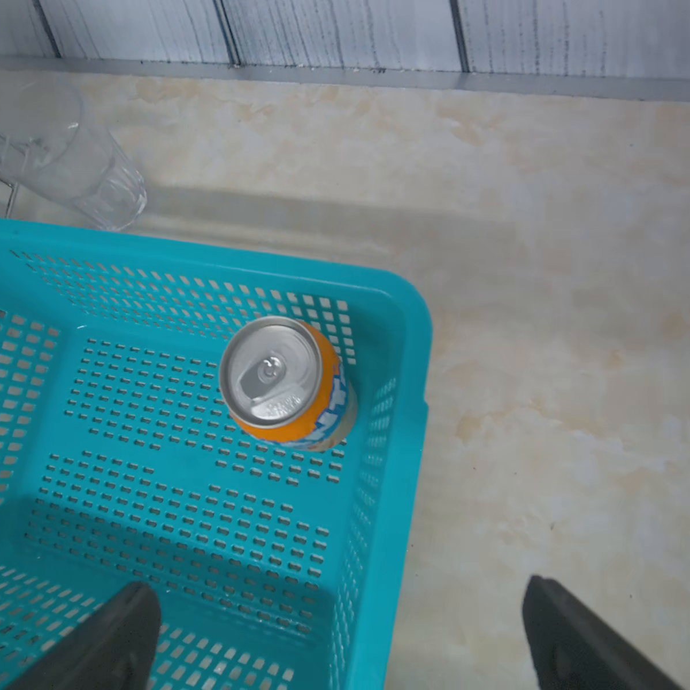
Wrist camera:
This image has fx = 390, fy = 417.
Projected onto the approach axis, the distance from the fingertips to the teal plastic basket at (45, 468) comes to 7.7 inches.
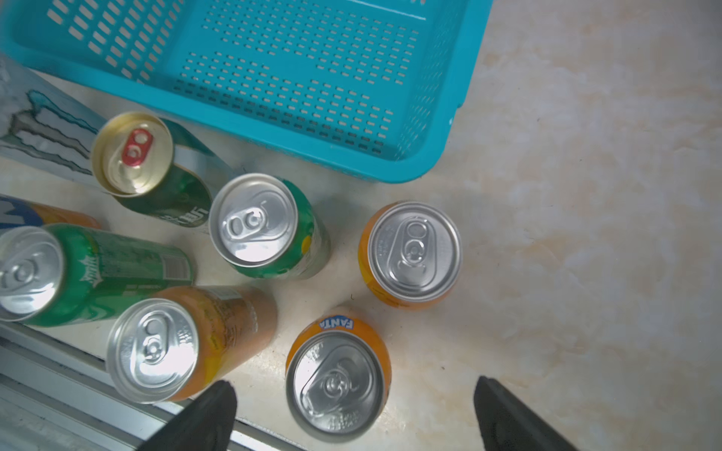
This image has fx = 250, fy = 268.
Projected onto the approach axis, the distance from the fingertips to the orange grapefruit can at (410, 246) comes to 2.5 inches.
